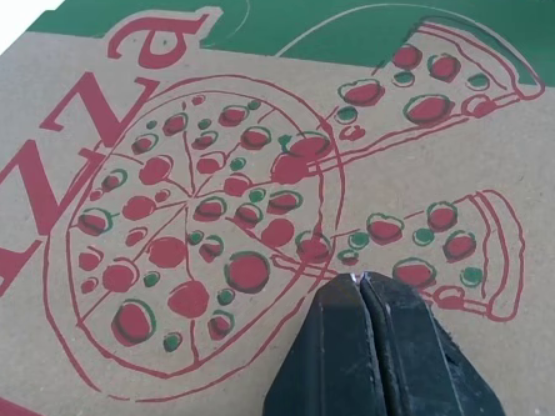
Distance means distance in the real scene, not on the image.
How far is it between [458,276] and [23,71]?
0.17m

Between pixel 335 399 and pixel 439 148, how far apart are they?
81 millimetres

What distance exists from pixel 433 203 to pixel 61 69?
14.0 centimetres

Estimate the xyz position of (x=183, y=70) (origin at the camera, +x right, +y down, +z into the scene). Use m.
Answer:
(-0.030, -0.044, 0.166)

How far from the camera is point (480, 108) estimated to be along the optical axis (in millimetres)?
127

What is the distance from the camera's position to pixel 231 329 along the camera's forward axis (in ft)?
0.34

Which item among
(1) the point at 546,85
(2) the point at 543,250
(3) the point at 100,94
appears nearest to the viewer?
(2) the point at 543,250

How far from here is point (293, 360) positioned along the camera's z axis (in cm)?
7.3

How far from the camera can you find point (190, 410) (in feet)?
0.31

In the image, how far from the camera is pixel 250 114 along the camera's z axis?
14.6cm

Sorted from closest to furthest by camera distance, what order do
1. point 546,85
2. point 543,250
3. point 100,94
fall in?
point 543,250, point 546,85, point 100,94

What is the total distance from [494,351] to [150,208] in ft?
0.30

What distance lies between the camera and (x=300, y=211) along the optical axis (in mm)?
120

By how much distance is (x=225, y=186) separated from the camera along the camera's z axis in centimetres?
13.0

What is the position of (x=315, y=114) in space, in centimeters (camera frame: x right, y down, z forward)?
(1.1, -2.6, 14.0)

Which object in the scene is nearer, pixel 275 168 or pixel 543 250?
pixel 543 250

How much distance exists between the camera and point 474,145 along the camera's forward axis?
0.394 ft

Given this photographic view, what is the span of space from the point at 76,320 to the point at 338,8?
126 mm

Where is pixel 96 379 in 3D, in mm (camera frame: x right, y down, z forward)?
(-38, 36, 104)

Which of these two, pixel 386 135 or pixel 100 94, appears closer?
pixel 386 135

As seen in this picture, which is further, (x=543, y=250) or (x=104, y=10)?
(x=104, y=10)

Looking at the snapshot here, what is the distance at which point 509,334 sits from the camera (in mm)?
89

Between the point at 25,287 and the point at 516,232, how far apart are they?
0.12 meters
